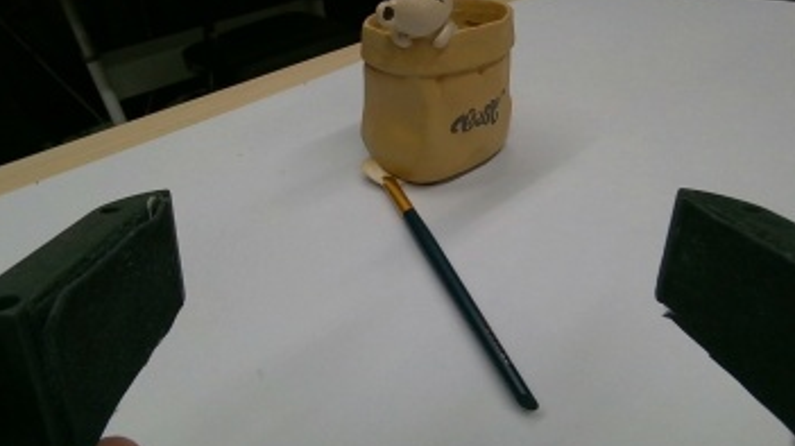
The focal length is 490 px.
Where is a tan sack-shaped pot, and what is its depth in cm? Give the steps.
Pixel: (436, 116)
Endpoints: (365, 89), (508, 89)
Span in the image = 508 - 365 = 143 px
Physical span ≈ 7.4 cm
Distance = focal length · physical span / span in the image = 490 · 7.4 / 143 = 25.4 cm
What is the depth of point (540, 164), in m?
0.27
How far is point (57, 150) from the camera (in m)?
0.39
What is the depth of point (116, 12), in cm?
143.3
